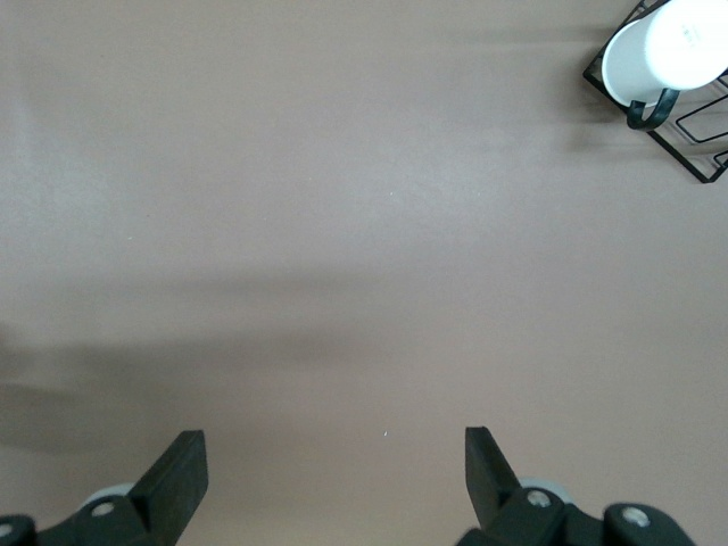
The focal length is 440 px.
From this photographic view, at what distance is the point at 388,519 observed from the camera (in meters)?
0.633

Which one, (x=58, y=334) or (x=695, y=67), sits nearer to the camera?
(x=695, y=67)

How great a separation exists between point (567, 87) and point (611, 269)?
24.6cm

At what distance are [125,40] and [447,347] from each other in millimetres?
575

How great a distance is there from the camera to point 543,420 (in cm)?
61.6

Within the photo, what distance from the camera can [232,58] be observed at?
553 mm

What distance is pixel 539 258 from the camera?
58.8 cm

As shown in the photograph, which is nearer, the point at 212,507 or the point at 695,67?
the point at 695,67

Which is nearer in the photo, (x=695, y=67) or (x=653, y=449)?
(x=695, y=67)

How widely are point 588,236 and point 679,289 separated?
0.149 meters

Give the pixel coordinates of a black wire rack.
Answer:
(705, 142)

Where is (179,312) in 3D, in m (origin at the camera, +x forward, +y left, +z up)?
(0.594, 0.254, -0.051)

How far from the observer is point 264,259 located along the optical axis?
1.921ft

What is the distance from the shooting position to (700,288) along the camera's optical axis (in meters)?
0.594

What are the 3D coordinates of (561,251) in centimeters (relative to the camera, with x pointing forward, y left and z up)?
(58.7, -26.0, 3.1)

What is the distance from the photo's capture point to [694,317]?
1.965 feet

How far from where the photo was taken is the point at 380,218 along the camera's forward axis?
580mm

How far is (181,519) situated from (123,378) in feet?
1.825

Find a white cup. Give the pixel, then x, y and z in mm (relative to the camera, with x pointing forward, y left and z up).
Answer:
(671, 44), at (416, -291, 219)
